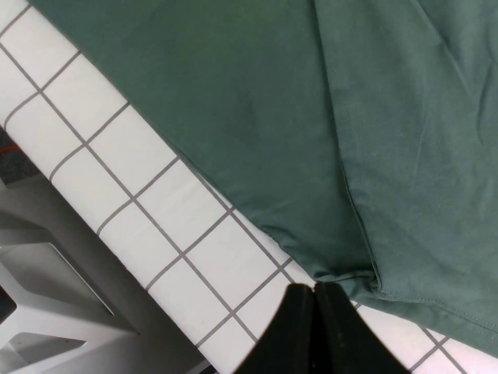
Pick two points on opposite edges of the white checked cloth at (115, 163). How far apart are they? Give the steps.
Real size ≈ 7.5 cm
Opposite edges: (73, 206), (151, 128)
Apparent size = √((151 − 73)² + (206 − 128)²) = 110 px
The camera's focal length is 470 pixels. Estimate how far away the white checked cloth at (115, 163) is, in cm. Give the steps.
Depth = focal length × real size / apparent size = 470 × 7.5 / 110 = 32.0 cm
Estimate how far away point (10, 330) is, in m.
0.328
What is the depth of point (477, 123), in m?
0.283
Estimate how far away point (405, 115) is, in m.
0.287
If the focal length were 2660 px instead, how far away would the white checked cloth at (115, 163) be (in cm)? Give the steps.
Depth = focal length × real size / apparent size = 2660 × 7.5 / 110 = 181.4 cm
